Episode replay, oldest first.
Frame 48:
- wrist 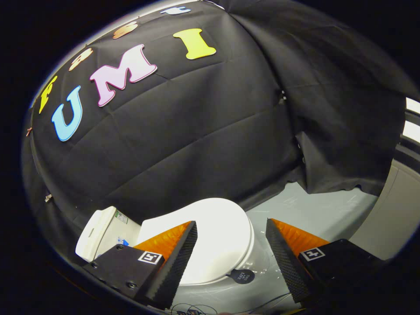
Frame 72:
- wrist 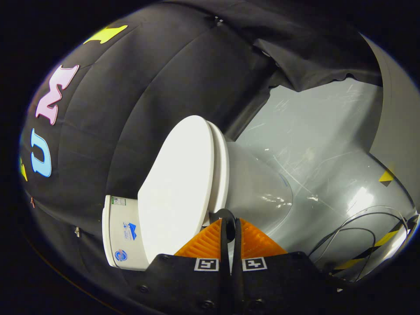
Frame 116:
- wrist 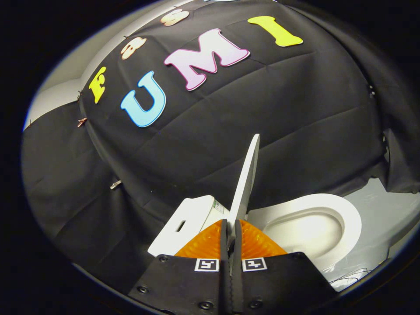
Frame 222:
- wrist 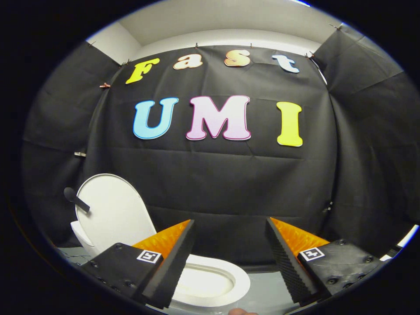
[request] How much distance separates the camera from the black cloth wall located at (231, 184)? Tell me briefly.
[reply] Roughly 73.9 cm from the viewpoint.
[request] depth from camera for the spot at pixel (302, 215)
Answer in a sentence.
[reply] It's roughly 64.9 cm from the lens.
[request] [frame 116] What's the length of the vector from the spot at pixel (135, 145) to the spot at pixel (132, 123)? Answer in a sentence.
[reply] I get 17.7 cm.
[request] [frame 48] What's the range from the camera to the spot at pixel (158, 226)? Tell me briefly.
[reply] Close to 45.5 cm.
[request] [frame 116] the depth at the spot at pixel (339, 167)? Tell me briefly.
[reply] About 54.2 cm.
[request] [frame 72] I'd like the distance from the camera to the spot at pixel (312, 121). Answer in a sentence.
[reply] It's about 38.9 cm away.
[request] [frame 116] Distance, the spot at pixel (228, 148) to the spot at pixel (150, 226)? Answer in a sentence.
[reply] It comes to 104.8 cm.
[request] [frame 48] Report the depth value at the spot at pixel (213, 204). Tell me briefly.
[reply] 42.1 cm, roughly.
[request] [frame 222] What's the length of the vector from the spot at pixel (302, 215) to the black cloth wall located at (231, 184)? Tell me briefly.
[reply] approx 48.7 cm
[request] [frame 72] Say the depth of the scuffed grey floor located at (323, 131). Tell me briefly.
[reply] Approximately 34.4 cm.
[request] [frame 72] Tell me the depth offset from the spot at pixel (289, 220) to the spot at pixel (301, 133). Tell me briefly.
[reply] About 7.9 cm further away.
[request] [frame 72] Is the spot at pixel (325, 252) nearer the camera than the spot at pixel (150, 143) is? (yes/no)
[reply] Yes
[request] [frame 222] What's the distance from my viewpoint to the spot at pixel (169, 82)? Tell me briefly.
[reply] 91.8 cm or so.
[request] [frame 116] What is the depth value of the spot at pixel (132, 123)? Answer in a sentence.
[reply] It's roughly 81.9 cm from the lens.
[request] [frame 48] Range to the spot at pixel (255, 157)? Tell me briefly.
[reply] Depth: 76.6 cm.
